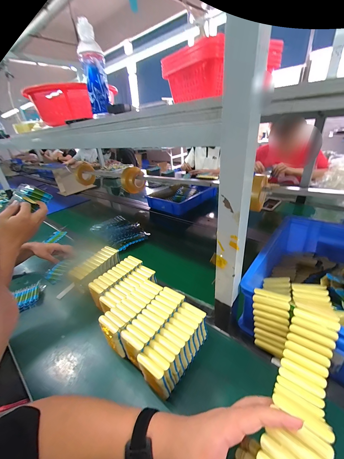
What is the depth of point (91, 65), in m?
0.513
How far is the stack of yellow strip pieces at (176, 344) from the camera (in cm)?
39.8
